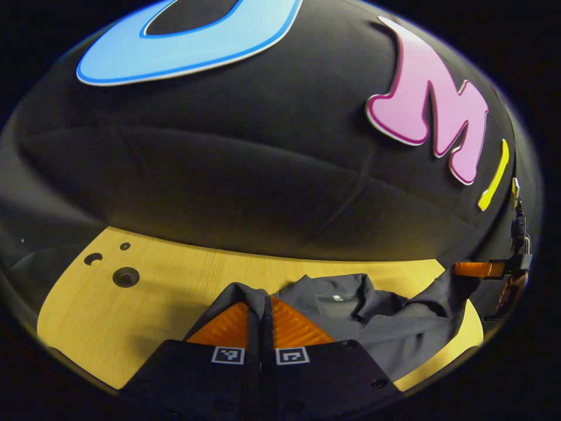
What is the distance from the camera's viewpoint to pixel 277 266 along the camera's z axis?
34.6cm

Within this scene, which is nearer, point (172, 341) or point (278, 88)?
point (172, 341)

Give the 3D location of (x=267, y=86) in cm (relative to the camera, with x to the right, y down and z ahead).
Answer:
(-0.8, -13.8, 14.6)

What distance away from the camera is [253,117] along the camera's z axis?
0.552 ft

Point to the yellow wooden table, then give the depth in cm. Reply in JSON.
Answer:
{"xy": [169, 286], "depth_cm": 23.8}

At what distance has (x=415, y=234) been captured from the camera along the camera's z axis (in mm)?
346

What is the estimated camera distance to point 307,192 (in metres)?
0.24

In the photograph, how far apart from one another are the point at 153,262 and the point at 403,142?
45.1 centimetres

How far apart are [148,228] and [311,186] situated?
294 millimetres

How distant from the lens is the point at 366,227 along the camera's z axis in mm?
308

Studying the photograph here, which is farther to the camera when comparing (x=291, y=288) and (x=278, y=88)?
(x=291, y=288)

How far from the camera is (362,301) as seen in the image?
316mm

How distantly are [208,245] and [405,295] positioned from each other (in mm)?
461

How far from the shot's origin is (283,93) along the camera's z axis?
0.500ft

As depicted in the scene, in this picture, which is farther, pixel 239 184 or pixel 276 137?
pixel 239 184

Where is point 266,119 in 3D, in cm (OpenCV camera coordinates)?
(-1.2, -10.6, 17.1)

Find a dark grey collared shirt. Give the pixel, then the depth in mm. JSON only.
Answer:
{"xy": [385, 318], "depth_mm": 246}

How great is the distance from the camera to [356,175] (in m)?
0.23
